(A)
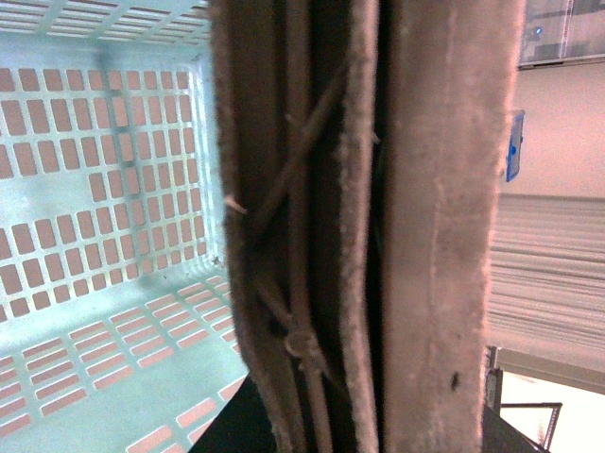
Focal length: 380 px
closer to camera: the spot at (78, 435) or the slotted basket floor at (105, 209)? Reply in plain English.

Depth-wise, of the spot at (78, 435) and the slotted basket floor at (105, 209), the nearer is the spot at (78, 435).

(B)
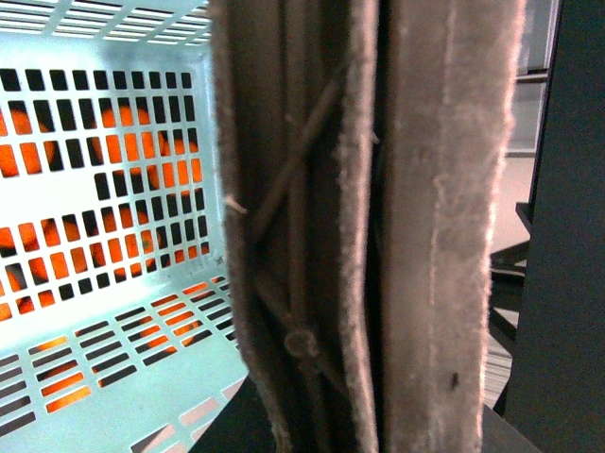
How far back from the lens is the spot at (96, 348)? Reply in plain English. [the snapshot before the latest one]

The picture puts the spot at (96, 348) at a depth of 29.3cm.

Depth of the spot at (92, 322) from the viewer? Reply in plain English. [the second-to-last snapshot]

The spot at (92, 322) has a depth from the camera of 32.1cm.

